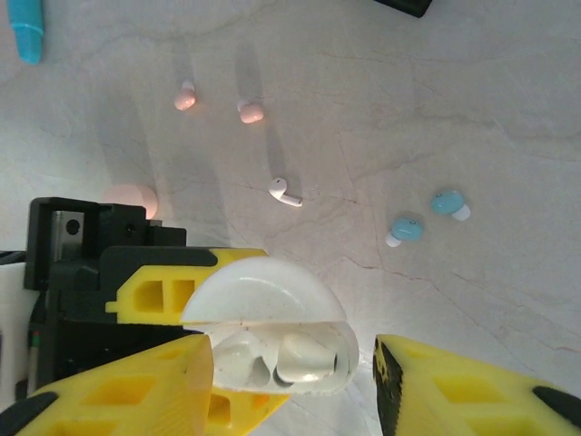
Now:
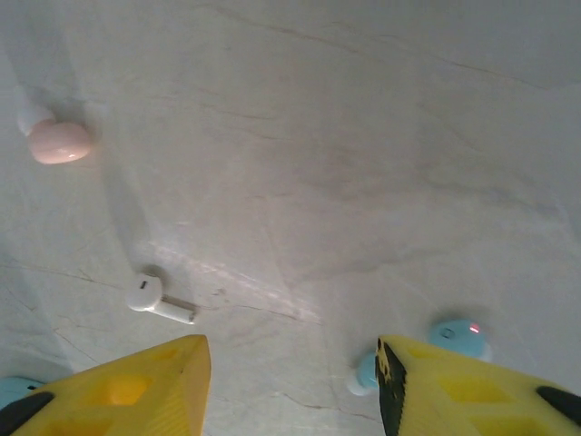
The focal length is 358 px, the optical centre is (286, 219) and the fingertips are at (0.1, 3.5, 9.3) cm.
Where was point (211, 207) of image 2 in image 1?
[314, 141]
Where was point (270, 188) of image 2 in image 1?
[343, 128]
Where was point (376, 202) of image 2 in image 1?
[396, 129]
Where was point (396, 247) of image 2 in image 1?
[409, 153]
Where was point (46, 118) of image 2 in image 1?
[247, 103]
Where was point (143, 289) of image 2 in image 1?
[276, 184]
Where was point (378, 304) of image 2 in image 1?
[401, 189]
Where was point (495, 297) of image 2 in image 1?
[470, 178]
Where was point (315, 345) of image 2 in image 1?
[367, 220]
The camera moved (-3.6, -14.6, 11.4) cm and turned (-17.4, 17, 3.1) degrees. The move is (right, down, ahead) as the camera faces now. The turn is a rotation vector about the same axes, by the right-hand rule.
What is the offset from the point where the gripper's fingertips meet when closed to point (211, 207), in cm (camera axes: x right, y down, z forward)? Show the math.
Match in image 1: (314, 141)
Lens distortion: small
Without the rotation = (314, 141) rotated by (17.4, -17, -3.1) degrees = (194, 12)
Parallax in y = 12 - 207 = -195 px
Pixels from centre = 12 - 219 = -207 px
Depth = (focal length × move down - pixels from centre × move ahead) / parallax = (358 × (-14.6) - (-207) × 11.4) / (-195) = (-5226.8 - (-2359.8)) / (-195) = -2867 / (-195) = 14.7 cm
Right of the camera = (x - centre x) × depth / focal length = (211 - 286) × 14.7 / 358 = -3.1 cm
Down from the camera = (y - centre y) × depth / focal length = (207 - 219) × 14.7 / 358 = -0.5 cm
From the fingertips = (right, down, depth) - fingertips = (-3.1, -0.5, 14.7) - (0.1, 3.5, 9.3) = (-3.2, -4.0, 5.4) cm
Between the fingers? no
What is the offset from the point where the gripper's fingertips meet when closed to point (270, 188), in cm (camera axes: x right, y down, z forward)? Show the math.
Match in image 1: (343, 128)
Lens distortion: small
Without the rotation = (343, 128) rotated by (17.4, -17, -3.1) degrees = (227, -3)
Parallax in y = -3 - 188 = -191 px
Pixels from centre = -3 - 219 = -222 px
Depth = (focal length × move down - pixels from centre × move ahead) / parallax = (358 × (-14.6) - (-222) × 11.4) / (-191) = (-5226.8 - (-2530.8)) / (-191) = -2696 / (-191) = 14.1 cm
Right of the camera = (x - centre x) × depth / focal length = (270 - 286) × 14.1 / 358 = -0.6 cm
Down from the camera = (y - centre y) × depth / focal length = (188 - 219) × 14.1 / 358 = -1.2 cm
From the fingertips = (right, down, depth) - fingertips = (-0.6, -1.2, 14.1) - (0.1, 3.5, 9.3) = (-0.7, -4.7, 4.8) cm
Between the fingers? no
